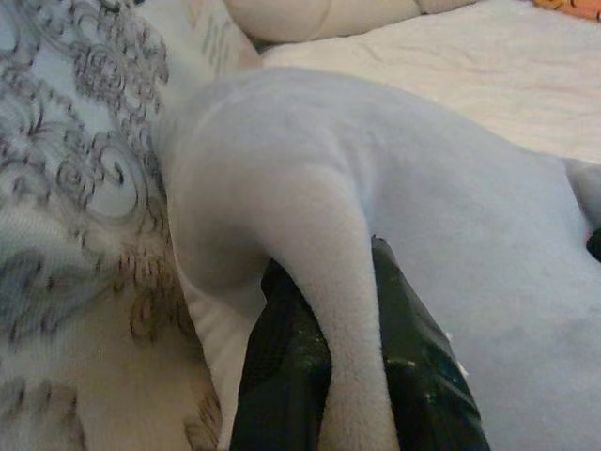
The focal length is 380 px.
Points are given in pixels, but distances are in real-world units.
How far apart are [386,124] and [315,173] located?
0.059 metres

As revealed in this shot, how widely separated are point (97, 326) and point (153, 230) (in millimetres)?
78

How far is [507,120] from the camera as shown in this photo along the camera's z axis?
590 mm

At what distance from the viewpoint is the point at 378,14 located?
3.304ft

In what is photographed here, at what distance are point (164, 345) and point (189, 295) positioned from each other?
0.148ft

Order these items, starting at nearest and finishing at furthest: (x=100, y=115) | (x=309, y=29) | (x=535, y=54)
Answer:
1. (x=100, y=115)
2. (x=535, y=54)
3. (x=309, y=29)

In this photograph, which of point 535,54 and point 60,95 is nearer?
point 60,95

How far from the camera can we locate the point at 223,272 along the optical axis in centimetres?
11.5

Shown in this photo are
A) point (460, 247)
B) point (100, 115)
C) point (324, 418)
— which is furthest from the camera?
point (100, 115)

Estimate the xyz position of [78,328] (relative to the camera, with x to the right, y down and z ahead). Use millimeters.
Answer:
(-82, 36, 142)

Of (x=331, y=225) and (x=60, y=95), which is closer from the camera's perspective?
(x=331, y=225)

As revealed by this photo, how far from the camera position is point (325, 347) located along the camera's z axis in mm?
62

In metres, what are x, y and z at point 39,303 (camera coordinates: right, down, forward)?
(-0.088, 0.025, 0.130)

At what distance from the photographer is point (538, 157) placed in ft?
0.540

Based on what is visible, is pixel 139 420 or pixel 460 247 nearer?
pixel 460 247

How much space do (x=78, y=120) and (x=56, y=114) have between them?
0.044ft

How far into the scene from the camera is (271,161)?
8.6 cm

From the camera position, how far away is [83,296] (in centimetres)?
14.7

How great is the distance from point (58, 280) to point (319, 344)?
4.63 inches

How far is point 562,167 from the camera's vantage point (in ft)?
0.536

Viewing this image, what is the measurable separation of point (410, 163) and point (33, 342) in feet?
0.431

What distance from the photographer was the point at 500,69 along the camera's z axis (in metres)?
0.729

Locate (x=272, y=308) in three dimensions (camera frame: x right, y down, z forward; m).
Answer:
(-0.005, 0.014, 0.067)
